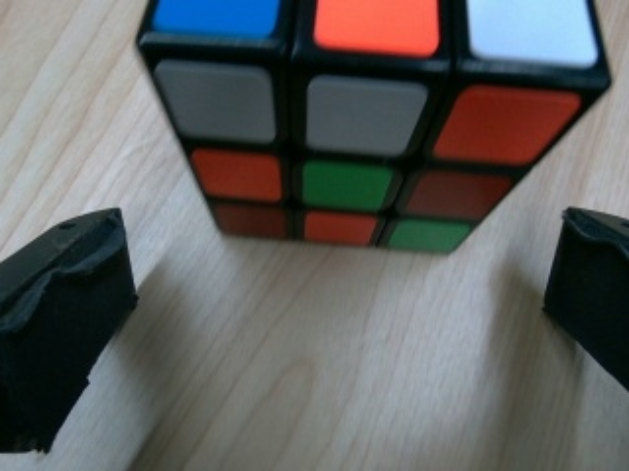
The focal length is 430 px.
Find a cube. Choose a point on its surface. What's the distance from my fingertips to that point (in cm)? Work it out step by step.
Where the fingertips would meet: at (347, 259), depth: about 11.2 cm
Cube: at (364, 118), depth: about 5.2 cm
Forward = object depth - fingertip depth = 5.2 - 11.2 = -6.0 cm
Right of the fingertips: about -0.4 cm
Down from the fingertips: about -2.1 cm
Straight-line distance = sqrt(forward^2 + right^2 + down^2) = sqrt((-6.0)^2 + (-0.4)^2 + (-2.1)^2) = 6.4 cm
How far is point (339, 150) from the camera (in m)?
0.059
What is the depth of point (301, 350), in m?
0.091
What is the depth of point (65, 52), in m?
0.124
